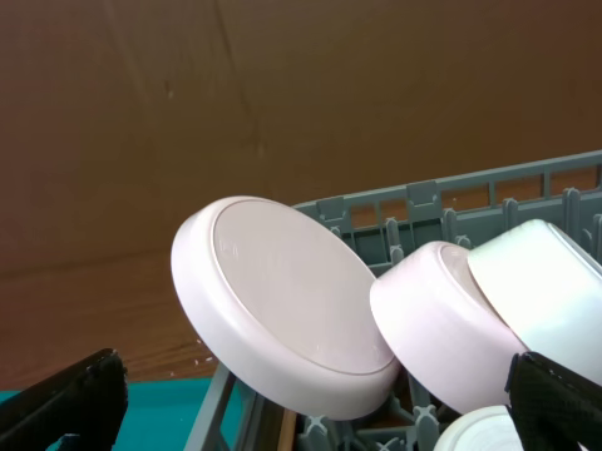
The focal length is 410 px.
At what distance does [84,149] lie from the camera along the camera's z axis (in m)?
0.635

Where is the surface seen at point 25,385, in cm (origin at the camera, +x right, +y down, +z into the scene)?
(-29.6, 17.2, 44.7)

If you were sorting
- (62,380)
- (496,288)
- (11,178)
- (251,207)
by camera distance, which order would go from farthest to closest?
1. (11,178)
2. (251,207)
3. (496,288)
4. (62,380)

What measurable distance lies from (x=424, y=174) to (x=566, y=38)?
24.8 cm

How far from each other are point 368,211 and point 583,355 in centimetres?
26.4

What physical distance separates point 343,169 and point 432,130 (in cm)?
13.9

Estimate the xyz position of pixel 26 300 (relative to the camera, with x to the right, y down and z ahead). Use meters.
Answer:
(-0.427, 0.117, 0.649)

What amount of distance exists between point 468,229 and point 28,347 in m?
0.545

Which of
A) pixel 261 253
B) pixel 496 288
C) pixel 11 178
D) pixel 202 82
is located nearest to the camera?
pixel 496 288

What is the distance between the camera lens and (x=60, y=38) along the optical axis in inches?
22.35

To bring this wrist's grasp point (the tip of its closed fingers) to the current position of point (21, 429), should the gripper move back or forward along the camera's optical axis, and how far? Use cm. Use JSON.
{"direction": "back", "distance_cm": 3.0}

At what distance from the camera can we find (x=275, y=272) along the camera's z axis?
26.3 centimetres

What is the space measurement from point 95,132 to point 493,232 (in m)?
0.568

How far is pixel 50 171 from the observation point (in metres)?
0.657

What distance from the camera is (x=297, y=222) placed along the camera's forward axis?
1.088 feet

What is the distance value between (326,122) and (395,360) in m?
0.392

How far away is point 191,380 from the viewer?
36.0 cm

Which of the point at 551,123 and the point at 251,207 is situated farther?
the point at 551,123

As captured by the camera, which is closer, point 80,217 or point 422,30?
point 422,30

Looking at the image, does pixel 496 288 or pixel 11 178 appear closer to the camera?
pixel 496 288

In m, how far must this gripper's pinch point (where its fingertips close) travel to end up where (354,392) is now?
0.153

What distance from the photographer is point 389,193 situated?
0.419 meters

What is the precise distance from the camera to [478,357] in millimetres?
206

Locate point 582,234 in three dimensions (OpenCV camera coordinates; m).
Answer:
(0.267, 0.009, 0.372)

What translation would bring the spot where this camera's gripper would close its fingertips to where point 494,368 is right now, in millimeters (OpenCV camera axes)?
(96, 39, 109)

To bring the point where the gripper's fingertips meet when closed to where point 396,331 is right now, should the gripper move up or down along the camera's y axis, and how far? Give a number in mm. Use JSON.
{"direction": "down", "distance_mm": 25}

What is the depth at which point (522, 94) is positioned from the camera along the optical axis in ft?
1.768
